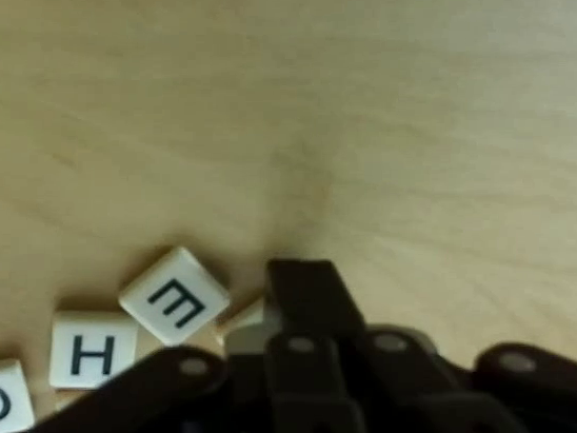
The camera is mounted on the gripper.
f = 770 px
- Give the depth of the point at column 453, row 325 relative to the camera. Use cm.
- 19.8 cm
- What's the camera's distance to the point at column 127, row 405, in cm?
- 10.8 cm
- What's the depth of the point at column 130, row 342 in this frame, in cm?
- 17.0 cm
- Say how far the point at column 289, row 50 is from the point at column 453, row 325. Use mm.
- 85 mm
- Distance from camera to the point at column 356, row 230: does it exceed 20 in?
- No
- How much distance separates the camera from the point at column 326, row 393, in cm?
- 11.0 cm
